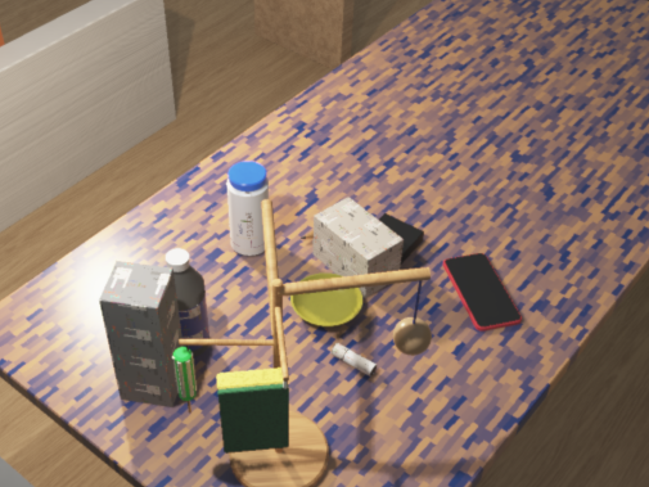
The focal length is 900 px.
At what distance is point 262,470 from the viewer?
1.10m

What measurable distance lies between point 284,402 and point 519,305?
561 millimetres

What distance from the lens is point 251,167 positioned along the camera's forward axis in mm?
1323

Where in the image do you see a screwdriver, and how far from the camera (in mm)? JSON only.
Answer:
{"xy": [185, 375], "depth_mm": 981}

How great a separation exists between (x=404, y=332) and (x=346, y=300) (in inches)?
13.96

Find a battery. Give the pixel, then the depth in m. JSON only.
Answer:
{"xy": [354, 359], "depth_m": 1.233}

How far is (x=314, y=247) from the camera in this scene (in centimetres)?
139.0

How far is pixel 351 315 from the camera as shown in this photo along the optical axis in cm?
129.6

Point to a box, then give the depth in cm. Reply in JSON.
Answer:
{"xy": [142, 330], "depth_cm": 108.0}

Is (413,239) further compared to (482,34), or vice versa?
(482,34)

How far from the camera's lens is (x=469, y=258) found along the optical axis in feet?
4.58

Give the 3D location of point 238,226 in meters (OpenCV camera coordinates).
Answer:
(-0.130, -0.025, 1.353)

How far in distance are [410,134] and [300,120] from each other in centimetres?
20.4

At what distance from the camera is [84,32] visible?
98.02 inches

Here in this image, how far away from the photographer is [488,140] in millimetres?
1628

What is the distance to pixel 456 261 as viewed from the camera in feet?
4.56

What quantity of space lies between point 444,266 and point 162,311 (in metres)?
0.50

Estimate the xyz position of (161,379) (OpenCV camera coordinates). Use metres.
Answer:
(-0.211, 0.176, 1.144)
